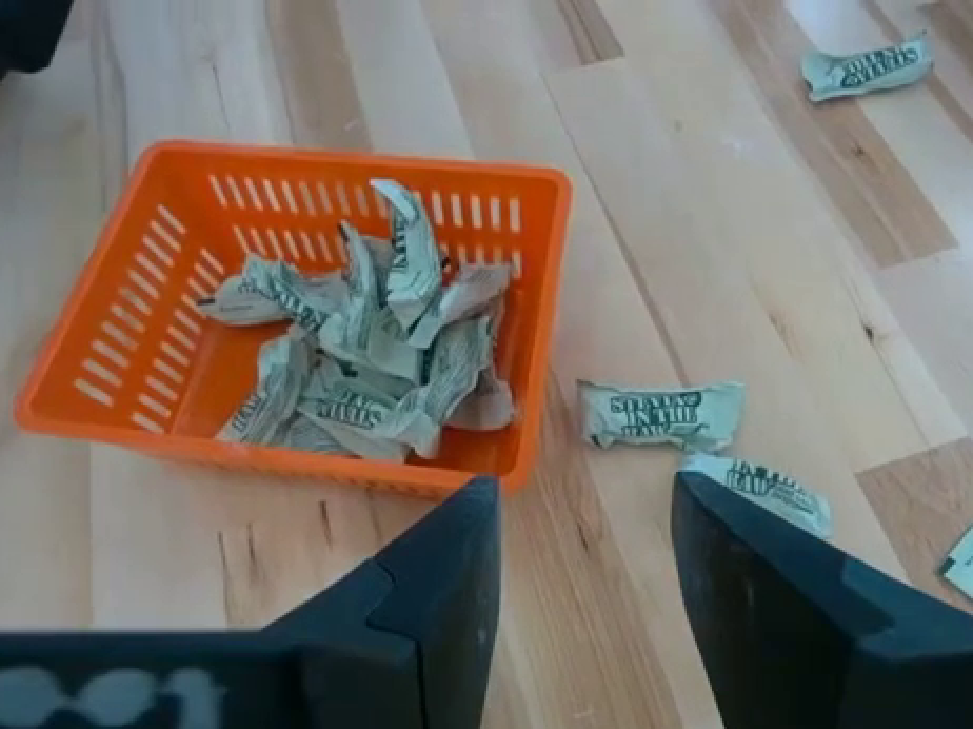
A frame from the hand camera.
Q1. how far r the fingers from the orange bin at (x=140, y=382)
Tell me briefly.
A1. Right now, the orange bin at (x=140, y=382) is 196 millimetres from the gripper tips.

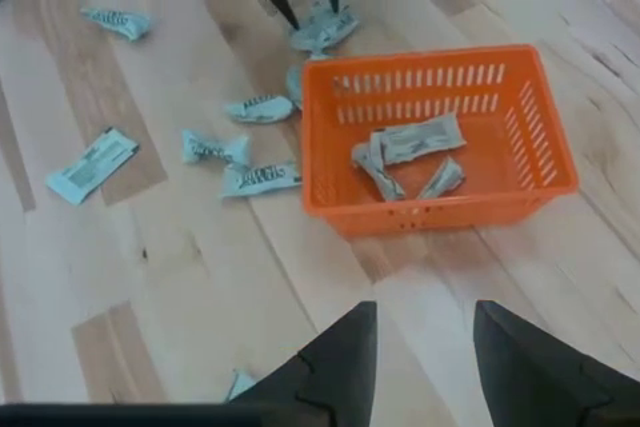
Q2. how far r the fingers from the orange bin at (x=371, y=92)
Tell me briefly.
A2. Right now, the orange bin at (x=371, y=92) is 227 millimetres from the gripper tips.

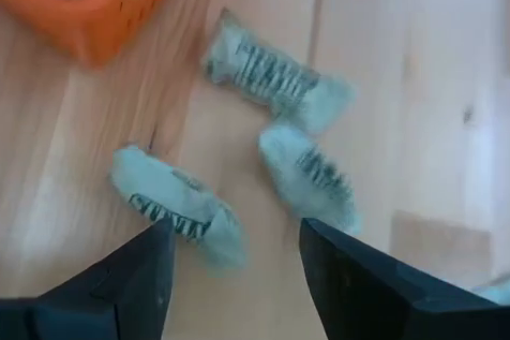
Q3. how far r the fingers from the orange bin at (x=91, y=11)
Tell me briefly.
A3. Right now, the orange bin at (x=91, y=11) is 74 millimetres from the gripper tips.

